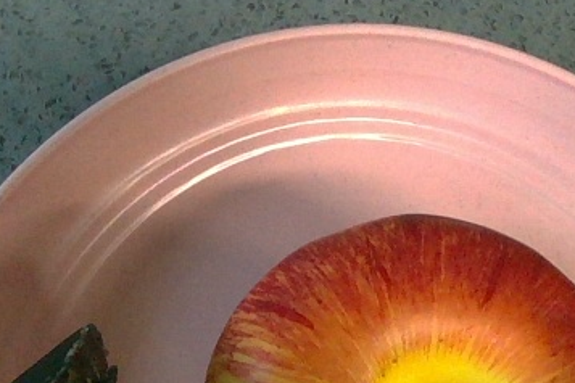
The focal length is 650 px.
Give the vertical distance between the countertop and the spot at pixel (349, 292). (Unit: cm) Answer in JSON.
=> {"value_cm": 6.9}
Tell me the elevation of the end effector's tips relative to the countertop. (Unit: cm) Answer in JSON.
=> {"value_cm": 6.2}
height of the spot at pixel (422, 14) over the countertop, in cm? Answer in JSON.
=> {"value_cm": 0.0}
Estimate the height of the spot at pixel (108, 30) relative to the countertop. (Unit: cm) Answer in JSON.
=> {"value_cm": 0.0}
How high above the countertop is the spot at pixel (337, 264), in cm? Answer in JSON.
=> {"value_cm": 6.8}
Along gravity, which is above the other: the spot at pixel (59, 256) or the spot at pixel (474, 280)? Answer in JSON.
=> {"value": "spot at pixel (474, 280)"}
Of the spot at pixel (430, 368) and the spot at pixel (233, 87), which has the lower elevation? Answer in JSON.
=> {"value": "spot at pixel (233, 87)"}
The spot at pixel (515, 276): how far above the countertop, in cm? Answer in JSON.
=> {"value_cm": 6.9}
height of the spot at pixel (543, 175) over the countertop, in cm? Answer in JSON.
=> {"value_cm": 1.5}
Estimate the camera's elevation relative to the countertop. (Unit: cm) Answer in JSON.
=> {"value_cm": 16.3}
